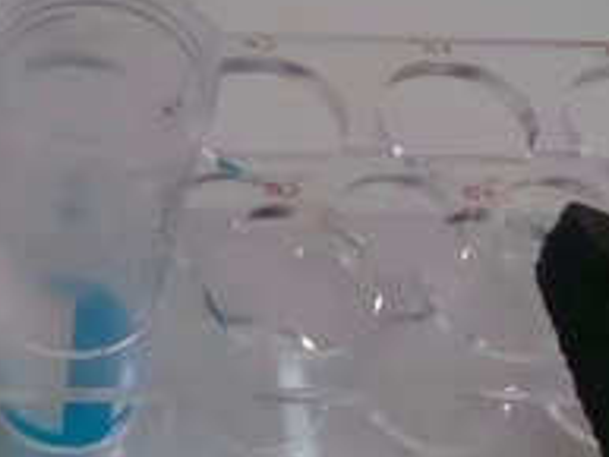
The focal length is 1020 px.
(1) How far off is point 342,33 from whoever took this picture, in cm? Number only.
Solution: 31.3
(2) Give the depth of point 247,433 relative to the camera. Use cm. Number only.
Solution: 22.6
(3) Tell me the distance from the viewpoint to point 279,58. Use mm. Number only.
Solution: 300
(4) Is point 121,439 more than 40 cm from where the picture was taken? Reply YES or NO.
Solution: NO
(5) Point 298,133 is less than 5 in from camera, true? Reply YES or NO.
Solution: NO
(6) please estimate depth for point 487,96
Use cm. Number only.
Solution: 31.0
